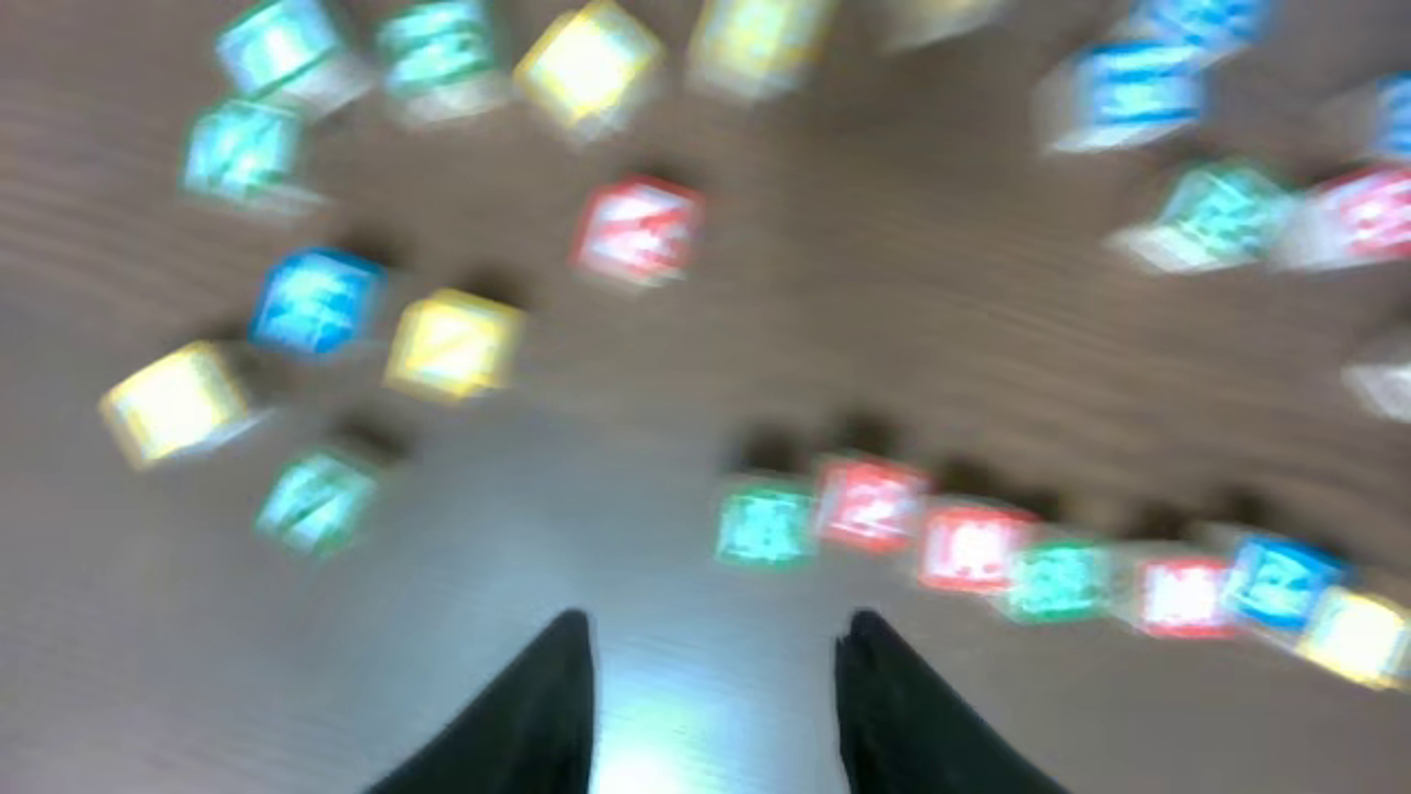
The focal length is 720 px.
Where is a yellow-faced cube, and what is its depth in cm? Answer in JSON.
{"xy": [1354, 640], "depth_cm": 28.3}
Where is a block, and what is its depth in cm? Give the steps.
Pixel: (320, 294)
Edges: (265, 286), (370, 319)
Size in pixels = √((370 - 265)² + (319 - 286)²) = 110 px
Physical size ≈ 3.8 cm
Distance from the camera = focal length · physical size / size in pixels = 720 · 3.8 / 110 = 24.9 cm
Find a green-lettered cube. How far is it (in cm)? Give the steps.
Pixel: (766, 539)
Edges: (722, 517), (808, 525)
Size in pixels = √((808 - 722)² + (525 - 517)²) = 86 px
Physical size ≈ 3.2 cm
Distance from the camera = focal length · physical size / size in pixels = 720 · 3.2 / 86 = 26.8 cm
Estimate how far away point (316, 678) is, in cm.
29.4
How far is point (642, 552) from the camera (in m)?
0.30
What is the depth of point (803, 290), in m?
0.29
